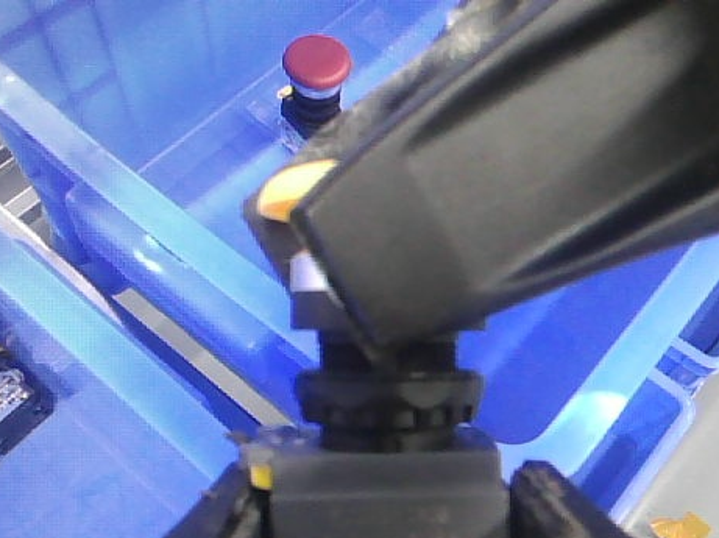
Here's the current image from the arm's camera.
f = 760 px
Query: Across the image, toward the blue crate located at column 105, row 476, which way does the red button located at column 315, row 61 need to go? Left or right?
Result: Left.
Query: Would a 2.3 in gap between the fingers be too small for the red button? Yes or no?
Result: No.
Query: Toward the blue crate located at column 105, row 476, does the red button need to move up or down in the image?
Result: Down.
